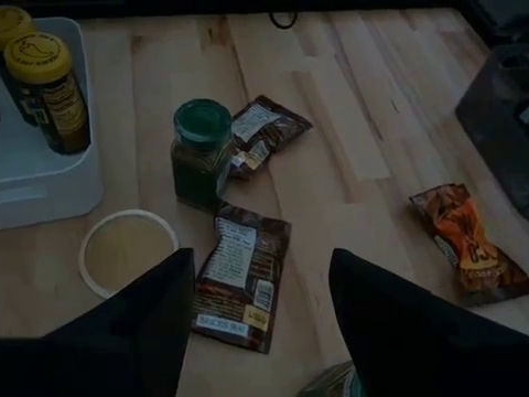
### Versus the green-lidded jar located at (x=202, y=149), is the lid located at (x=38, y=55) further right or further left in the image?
left

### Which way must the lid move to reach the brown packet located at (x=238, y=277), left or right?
right

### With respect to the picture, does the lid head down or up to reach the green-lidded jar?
down

